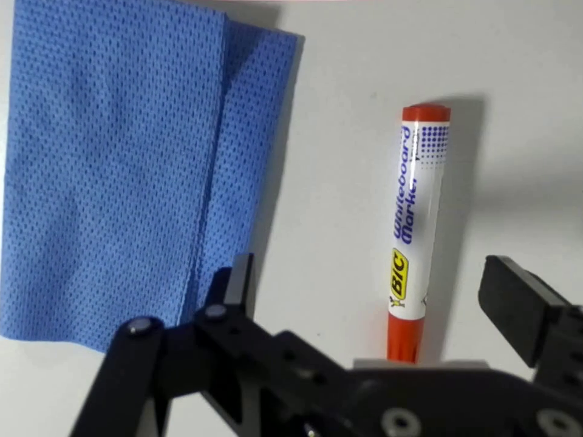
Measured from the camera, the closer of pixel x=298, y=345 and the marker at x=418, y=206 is pixel x=298, y=345.
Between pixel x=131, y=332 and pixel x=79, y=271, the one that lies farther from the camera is pixel x=79, y=271.
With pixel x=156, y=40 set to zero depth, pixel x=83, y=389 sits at 7.5 centimetres.
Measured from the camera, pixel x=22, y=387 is 28.0 centimetres away.
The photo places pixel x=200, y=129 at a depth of 21.3 centimetres.
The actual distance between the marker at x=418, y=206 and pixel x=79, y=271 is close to 18.3 centimetres.
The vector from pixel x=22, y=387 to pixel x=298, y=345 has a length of 26.3 centimetres.
